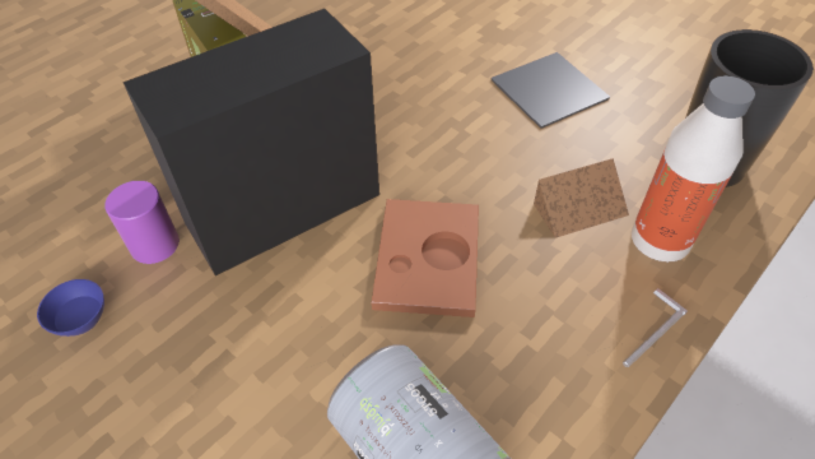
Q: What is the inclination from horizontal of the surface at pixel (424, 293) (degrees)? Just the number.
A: 0
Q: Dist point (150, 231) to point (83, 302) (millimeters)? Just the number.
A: 81
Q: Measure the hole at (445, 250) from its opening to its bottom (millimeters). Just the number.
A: 10
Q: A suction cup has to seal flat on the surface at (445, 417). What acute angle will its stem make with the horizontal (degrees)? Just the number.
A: 67
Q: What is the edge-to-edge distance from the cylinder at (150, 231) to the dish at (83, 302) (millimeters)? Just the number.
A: 40
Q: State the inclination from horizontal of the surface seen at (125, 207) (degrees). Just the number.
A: 0
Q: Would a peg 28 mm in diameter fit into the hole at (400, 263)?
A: No
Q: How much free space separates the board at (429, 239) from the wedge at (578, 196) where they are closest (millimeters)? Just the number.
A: 54
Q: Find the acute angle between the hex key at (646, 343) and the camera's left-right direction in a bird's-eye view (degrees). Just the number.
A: 40
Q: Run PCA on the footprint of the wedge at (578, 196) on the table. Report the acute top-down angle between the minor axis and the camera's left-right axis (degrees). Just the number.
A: 71
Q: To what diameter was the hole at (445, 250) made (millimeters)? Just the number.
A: 42
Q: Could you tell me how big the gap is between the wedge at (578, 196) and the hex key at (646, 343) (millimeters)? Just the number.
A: 79
